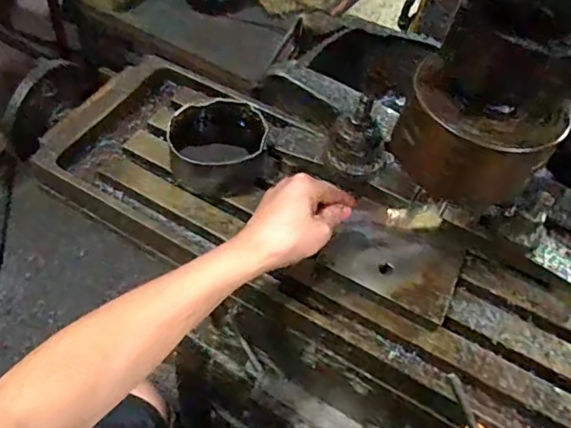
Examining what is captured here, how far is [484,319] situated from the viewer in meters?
0.532

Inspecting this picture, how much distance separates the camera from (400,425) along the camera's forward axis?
23.05 inches

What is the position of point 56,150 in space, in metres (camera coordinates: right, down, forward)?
(-0.272, -0.075, 0.587)

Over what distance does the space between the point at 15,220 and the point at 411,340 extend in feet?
4.187

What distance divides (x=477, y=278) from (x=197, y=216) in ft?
0.975

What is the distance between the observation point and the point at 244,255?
0.409 m

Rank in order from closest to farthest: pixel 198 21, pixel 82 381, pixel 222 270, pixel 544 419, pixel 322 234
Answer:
pixel 82 381
pixel 222 270
pixel 322 234
pixel 544 419
pixel 198 21

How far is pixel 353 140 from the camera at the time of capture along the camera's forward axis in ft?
1.712

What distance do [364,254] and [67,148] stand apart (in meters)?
0.366

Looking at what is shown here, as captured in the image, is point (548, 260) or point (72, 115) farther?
point (72, 115)

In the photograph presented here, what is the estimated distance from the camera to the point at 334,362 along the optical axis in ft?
1.773

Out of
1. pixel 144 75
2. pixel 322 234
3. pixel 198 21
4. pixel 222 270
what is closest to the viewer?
pixel 222 270

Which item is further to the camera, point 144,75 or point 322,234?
point 144,75

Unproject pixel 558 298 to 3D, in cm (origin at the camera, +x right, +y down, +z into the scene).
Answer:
(27.0, 8.3, 55.7)

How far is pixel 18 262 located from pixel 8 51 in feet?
4.333

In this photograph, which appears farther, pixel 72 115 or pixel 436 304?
pixel 72 115

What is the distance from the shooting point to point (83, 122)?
620mm

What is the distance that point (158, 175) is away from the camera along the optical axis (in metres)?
0.585

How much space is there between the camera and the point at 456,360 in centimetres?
50.5

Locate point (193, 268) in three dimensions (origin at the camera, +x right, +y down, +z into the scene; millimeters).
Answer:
(-71, 42, 396)

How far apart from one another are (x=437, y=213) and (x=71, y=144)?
424 millimetres

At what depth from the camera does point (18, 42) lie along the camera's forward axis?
2231 millimetres

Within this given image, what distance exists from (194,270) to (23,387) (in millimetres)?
138
